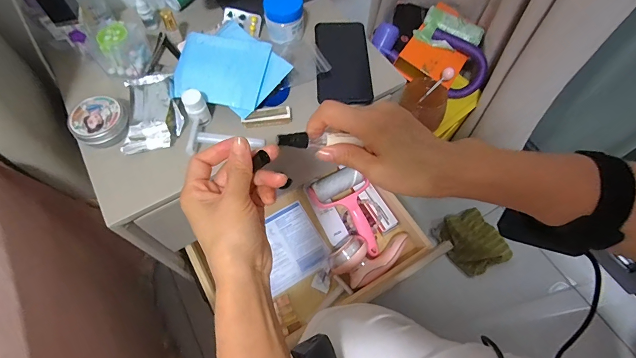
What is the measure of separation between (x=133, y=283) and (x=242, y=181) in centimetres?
53.7

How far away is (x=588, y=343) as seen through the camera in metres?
0.79

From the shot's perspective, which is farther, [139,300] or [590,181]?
[139,300]

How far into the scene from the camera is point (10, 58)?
1.541 feet

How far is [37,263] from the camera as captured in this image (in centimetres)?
42.5

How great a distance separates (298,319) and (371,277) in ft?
0.49

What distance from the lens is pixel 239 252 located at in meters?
0.25

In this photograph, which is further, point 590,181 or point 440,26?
point 440,26

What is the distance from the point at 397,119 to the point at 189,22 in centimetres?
45.2

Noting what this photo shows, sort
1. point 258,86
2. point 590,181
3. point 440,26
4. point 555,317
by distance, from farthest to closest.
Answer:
point 555,317, point 440,26, point 258,86, point 590,181

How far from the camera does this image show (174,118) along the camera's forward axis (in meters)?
0.46

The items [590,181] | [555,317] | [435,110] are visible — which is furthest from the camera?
[555,317]

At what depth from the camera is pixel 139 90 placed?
46.5 centimetres

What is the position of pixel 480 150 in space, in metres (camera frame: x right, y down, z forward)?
(0.129, -0.023, 0.275)

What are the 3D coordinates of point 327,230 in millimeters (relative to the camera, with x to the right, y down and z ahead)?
(18, 100, 674)

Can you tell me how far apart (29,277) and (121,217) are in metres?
0.12

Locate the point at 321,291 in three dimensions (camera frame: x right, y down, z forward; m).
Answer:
(0.007, 0.206, 0.634)

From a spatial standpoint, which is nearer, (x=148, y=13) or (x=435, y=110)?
(x=148, y=13)

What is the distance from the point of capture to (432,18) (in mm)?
714

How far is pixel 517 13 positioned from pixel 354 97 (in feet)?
1.16

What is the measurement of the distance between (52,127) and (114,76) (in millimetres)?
112

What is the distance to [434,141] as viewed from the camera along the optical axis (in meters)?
0.27

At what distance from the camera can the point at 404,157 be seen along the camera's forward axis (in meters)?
0.26
